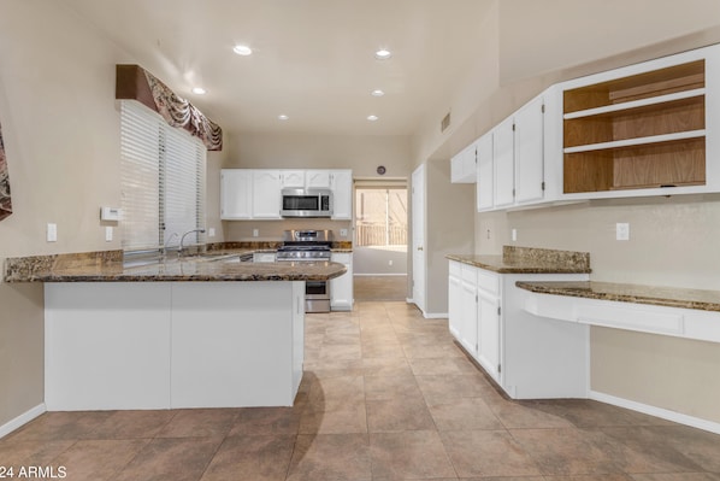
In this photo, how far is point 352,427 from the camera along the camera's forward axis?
215 centimetres

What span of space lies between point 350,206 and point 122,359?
12.1ft

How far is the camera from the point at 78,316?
2319mm

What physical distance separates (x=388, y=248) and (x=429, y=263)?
446 cm

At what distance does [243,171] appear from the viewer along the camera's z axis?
5.41 metres

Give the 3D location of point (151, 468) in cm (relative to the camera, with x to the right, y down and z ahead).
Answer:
(-101, 110, 179)

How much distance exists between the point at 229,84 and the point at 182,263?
2.00 metres

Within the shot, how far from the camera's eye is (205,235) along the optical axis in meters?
4.91

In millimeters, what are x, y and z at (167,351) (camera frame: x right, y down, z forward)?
(-1220, 705, 2337)

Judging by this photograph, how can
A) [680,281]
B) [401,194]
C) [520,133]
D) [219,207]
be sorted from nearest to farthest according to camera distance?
[680,281] < [520,133] < [219,207] < [401,194]

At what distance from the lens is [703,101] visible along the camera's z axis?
6.55 ft

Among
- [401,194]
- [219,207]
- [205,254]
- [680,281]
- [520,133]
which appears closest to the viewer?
[680,281]

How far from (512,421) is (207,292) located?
205cm

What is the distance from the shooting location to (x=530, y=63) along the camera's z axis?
7.35ft

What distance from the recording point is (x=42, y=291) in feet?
7.55

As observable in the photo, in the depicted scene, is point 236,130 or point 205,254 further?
point 236,130

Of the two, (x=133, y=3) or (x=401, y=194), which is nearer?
(x=133, y=3)

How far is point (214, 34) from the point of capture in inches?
111

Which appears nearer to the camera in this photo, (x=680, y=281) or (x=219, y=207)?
(x=680, y=281)

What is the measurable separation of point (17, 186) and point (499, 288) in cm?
304

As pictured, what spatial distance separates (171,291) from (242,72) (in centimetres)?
225

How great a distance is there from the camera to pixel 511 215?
11.5ft

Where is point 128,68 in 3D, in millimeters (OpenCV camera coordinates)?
(-1884, -1401, 2981)
